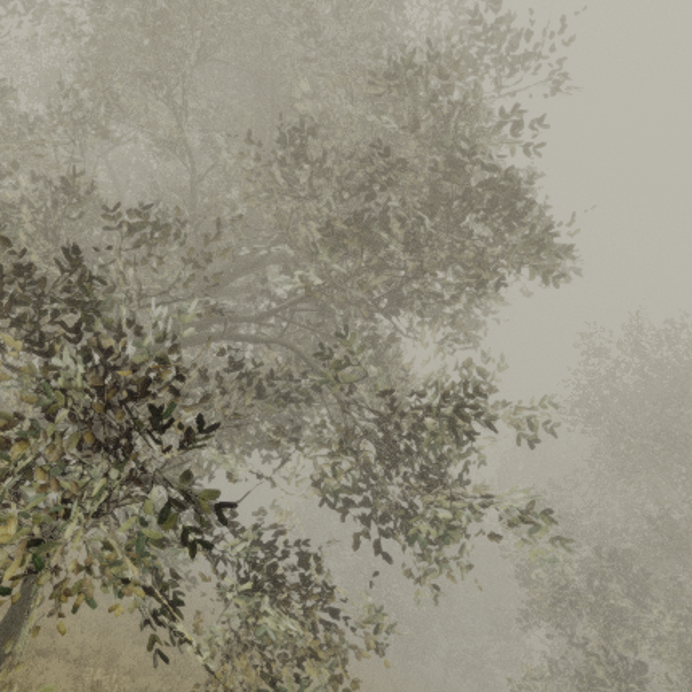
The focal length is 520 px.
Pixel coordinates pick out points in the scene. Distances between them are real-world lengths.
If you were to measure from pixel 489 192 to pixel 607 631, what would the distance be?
1272 cm

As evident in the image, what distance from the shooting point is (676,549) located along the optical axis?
48.3 ft

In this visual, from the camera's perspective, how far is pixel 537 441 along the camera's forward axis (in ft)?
23.8

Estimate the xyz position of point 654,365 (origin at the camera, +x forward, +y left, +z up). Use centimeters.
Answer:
(1670, -925, -42)

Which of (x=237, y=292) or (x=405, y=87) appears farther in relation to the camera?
(x=237, y=292)

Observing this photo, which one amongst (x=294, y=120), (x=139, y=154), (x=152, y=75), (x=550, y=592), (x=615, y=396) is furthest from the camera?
(x=550, y=592)

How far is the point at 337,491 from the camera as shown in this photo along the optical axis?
6.74 m

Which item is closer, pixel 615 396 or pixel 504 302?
pixel 504 302

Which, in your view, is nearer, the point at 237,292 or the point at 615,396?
the point at 237,292

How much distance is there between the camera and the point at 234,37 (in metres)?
9.90

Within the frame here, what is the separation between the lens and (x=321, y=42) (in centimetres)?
882

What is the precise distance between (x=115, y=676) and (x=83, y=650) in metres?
2.33

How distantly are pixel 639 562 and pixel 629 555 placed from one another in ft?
4.61

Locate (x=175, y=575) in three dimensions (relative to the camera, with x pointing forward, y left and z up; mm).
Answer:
(7022, 2287, -2946)

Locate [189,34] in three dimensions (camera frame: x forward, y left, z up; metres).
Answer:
(8.95, 2.99, 5.94)

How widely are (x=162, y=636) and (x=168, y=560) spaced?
186 cm

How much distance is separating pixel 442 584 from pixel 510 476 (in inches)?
312

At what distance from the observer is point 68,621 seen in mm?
11634

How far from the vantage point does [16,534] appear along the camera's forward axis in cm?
359

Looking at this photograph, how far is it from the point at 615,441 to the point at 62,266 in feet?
57.4

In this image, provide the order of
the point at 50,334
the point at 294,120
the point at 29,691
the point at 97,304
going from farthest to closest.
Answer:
the point at 294,120 > the point at 29,691 > the point at 50,334 > the point at 97,304

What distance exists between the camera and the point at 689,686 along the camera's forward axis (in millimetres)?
13675

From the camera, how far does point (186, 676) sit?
1247cm
